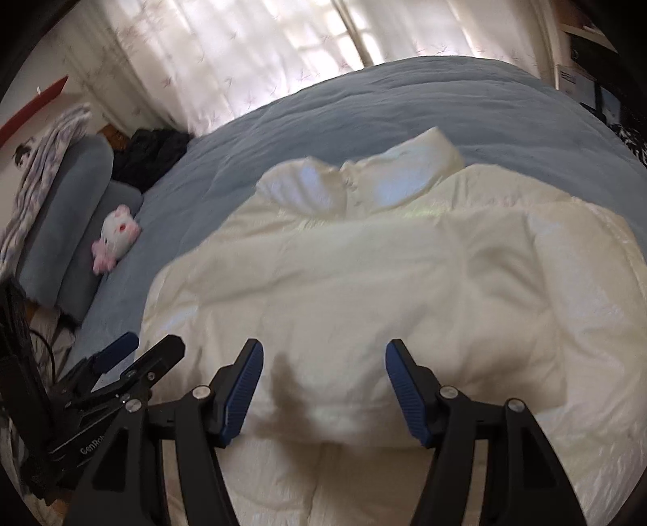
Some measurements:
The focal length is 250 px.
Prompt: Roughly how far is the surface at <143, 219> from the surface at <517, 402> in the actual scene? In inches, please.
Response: ~36.9 inches

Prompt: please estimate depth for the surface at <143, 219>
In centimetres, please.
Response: ~65.9 centimetres

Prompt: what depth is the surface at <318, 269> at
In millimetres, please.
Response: ~165 millimetres

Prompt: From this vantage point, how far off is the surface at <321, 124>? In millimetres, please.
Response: ~458 millimetres

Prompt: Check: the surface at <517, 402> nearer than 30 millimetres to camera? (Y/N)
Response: N

